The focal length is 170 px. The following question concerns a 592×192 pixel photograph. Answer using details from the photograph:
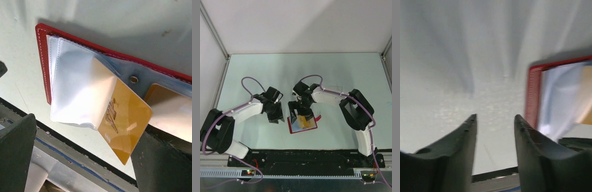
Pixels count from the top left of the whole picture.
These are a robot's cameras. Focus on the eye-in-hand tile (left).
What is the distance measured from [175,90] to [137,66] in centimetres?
2.9

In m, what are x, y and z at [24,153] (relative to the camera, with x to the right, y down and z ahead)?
(-0.049, 0.039, 0.114)

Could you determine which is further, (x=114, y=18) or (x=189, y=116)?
(x=189, y=116)

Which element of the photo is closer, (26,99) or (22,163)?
(22,163)

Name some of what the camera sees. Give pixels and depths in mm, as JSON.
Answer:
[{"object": "orange card", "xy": [125, 120], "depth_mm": 118}]

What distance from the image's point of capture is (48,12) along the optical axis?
0.374 feet

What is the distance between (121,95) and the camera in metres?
0.115

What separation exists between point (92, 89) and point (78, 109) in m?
0.033

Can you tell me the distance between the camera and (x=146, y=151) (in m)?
0.103

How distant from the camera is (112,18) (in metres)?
0.101

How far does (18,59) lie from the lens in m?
0.169

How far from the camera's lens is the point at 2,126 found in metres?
0.380

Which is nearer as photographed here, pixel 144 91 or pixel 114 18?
pixel 114 18

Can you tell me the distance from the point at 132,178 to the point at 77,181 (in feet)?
0.718

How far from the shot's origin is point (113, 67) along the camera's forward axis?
4.78 inches

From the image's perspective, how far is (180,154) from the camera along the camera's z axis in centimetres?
7.0

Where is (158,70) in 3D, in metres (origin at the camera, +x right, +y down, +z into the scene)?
(0.039, -0.016, 0.112)

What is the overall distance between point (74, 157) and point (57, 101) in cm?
18.5
